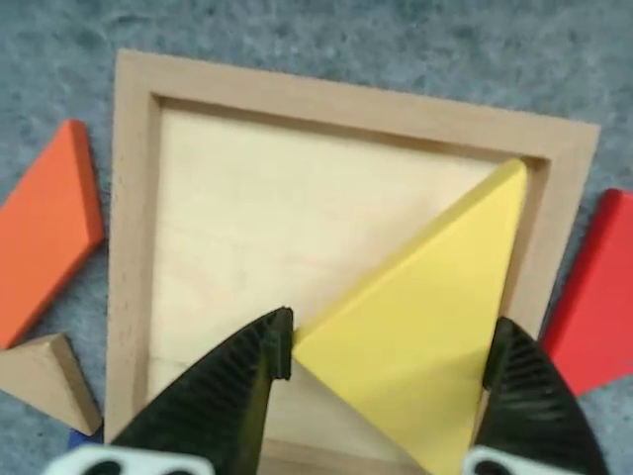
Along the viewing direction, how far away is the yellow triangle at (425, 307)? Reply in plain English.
It's roughly 10.1 centimetres from the lens.

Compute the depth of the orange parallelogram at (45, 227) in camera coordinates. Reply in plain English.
About 12.5 centimetres from the camera.

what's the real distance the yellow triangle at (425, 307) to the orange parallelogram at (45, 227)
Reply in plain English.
It's about 10.6 centimetres.

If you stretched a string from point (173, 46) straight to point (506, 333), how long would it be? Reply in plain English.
Around 11.2 centimetres.

